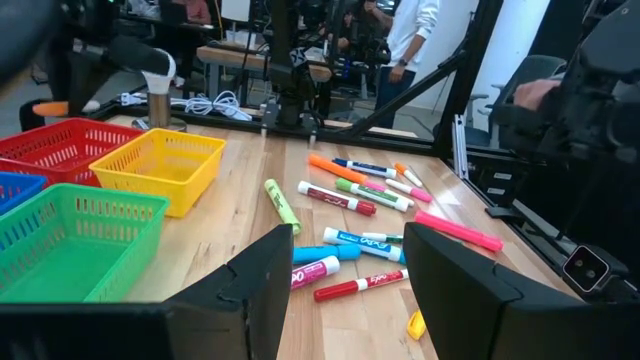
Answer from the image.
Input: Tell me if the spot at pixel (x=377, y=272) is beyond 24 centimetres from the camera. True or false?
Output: true
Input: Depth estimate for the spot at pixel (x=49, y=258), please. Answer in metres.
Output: The depth is 0.300 metres.
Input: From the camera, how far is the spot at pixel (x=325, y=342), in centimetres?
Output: 27.3 centimetres, roughly.
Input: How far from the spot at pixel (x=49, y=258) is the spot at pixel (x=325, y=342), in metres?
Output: About 0.267 metres.
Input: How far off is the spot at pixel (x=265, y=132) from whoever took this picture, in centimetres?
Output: It's 70.6 centimetres away.
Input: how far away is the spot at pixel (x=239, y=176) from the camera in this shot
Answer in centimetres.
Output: Approximately 51.8 centimetres.
